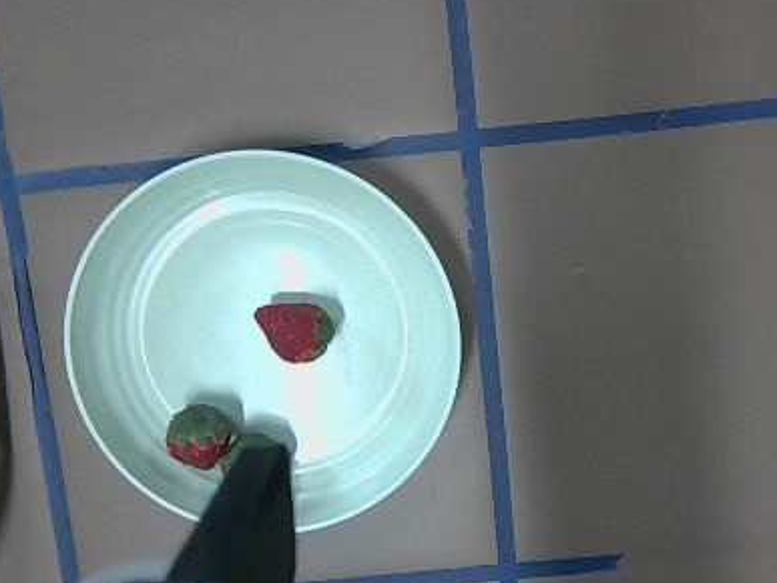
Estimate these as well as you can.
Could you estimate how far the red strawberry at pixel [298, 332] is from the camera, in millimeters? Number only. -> 459
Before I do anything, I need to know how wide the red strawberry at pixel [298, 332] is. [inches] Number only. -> 1.3
